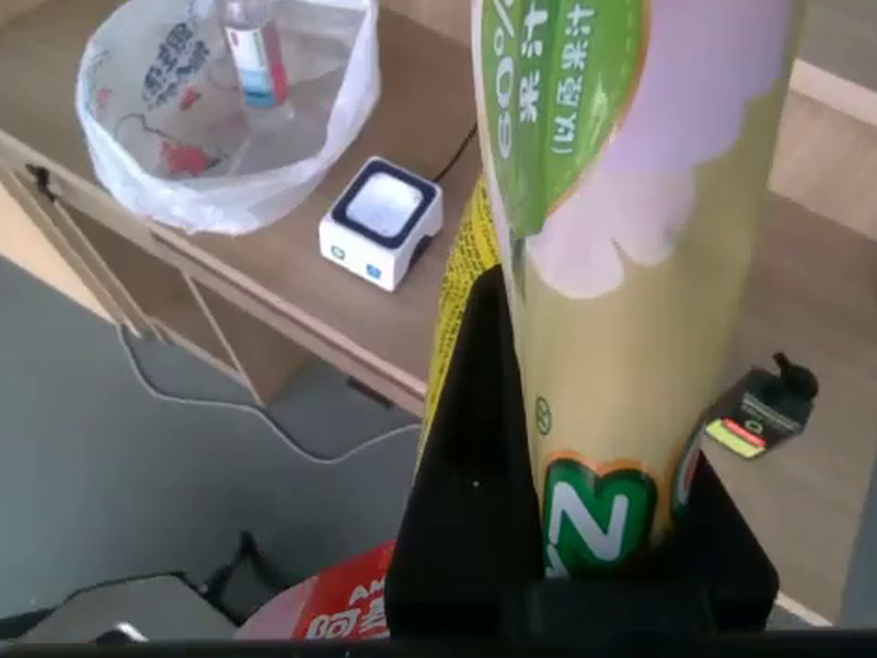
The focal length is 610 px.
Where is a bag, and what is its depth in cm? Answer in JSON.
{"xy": [212, 164], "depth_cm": 71.5}
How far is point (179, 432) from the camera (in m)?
1.24
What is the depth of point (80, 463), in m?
1.20
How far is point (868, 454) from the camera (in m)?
0.64
